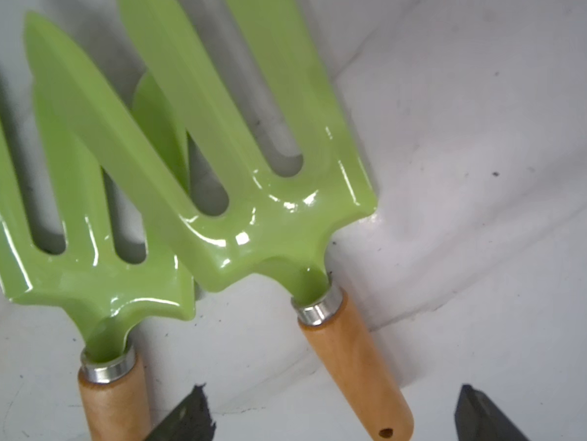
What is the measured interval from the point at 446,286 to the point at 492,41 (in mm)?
85

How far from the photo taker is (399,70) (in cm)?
9.4

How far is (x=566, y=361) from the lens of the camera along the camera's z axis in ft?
0.479

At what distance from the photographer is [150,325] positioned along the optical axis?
0.152 m

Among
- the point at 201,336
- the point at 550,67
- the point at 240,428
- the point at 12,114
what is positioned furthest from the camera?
the point at 240,428

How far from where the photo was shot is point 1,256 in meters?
0.132

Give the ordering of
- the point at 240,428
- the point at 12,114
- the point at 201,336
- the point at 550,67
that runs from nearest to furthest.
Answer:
the point at 550,67 < the point at 12,114 < the point at 201,336 < the point at 240,428

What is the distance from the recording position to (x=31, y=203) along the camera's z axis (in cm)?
12.5

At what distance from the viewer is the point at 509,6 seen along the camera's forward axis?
0.083 m

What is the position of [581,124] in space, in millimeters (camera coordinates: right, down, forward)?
(93, -29, 94)

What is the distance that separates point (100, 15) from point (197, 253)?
68 mm

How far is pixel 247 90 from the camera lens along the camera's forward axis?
0.332 ft

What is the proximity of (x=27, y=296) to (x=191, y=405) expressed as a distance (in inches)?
3.51

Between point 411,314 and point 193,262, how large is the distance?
91 millimetres

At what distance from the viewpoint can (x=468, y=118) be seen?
0.320ft

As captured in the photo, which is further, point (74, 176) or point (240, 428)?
point (240, 428)

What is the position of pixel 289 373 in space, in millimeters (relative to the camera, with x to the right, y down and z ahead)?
(-1, 69, 161)

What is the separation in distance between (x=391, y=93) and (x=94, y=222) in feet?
0.347

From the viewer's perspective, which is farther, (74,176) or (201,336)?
(201,336)

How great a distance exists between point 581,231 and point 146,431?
0.203m

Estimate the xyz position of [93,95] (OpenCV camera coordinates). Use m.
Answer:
(-0.053, -0.032, 0.099)

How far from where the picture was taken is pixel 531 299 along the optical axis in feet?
0.423
